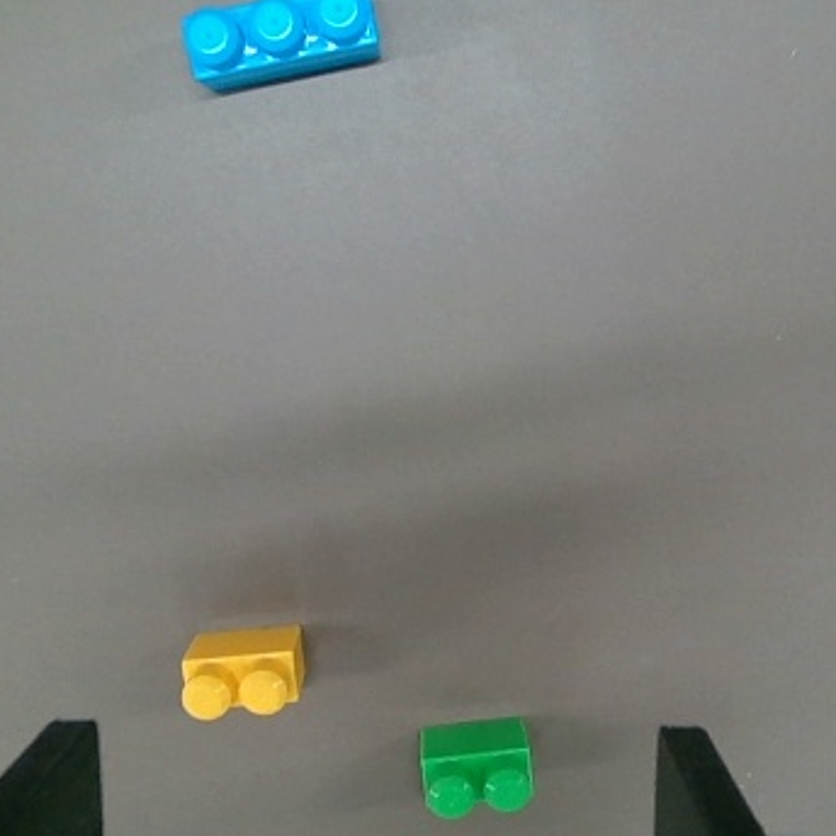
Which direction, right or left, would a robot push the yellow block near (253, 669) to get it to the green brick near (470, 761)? Right
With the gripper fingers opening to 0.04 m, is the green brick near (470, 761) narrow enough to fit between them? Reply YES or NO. NO
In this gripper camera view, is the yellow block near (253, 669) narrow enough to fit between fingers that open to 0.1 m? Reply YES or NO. YES
